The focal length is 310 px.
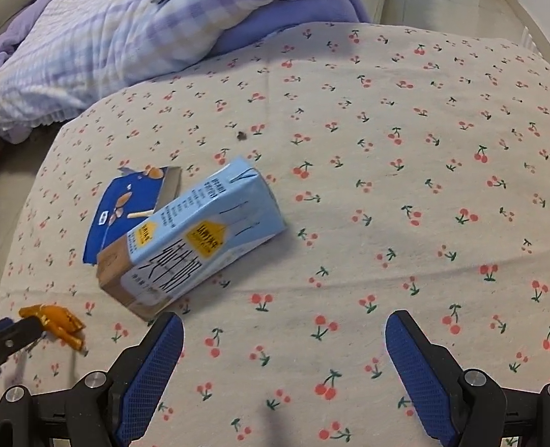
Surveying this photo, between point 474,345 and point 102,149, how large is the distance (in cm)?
41.3

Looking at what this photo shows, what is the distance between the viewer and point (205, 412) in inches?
6.54

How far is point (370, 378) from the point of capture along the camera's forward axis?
159 mm

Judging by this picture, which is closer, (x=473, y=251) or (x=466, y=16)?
(x=473, y=251)

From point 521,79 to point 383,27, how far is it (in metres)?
0.177

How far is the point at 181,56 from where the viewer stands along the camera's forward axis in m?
0.354

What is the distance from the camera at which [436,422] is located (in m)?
0.063

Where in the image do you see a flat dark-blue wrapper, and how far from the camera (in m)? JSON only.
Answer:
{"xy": [126, 208], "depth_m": 0.243}

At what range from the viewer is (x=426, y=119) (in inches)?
9.69

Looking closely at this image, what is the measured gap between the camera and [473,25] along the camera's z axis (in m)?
0.947

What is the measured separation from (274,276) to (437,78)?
26.0cm

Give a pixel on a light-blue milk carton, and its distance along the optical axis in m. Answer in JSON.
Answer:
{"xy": [192, 239], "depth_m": 0.181}

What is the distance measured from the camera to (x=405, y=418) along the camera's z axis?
14.2cm

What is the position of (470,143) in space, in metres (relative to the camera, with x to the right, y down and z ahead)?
(0.166, -0.069, 0.224)

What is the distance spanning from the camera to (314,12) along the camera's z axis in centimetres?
31.3

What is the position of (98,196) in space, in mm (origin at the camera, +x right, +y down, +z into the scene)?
(-184, -29, 291)

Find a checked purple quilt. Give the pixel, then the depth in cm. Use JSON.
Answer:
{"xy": [162, 23], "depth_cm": 31.1}

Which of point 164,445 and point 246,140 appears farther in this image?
point 246,140

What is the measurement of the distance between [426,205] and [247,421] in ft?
0.611

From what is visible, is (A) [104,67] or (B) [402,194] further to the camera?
(A) [104,67]
